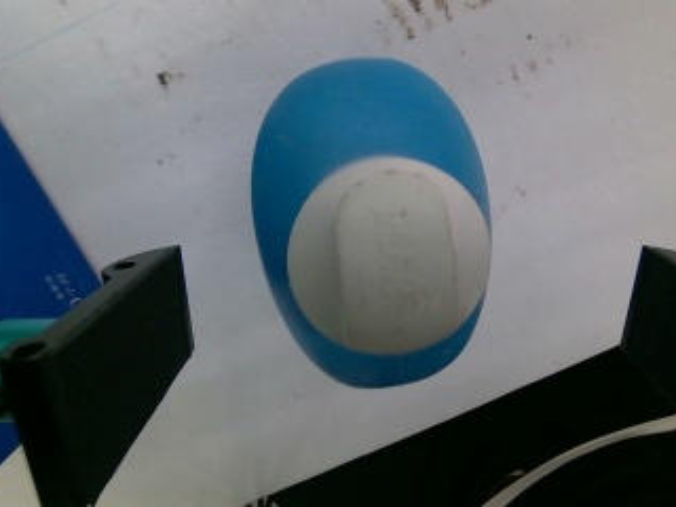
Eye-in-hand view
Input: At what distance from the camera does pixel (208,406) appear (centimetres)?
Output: 29.4 centimetres
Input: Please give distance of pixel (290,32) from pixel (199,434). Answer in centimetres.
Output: 24.6 centimetres
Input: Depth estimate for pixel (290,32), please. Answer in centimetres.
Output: 23.7 centimetres
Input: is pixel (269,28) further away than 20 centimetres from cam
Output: yes
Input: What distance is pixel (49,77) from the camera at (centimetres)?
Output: 24.2 centimetres
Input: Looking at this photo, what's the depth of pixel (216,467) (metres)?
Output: 0.307 metres
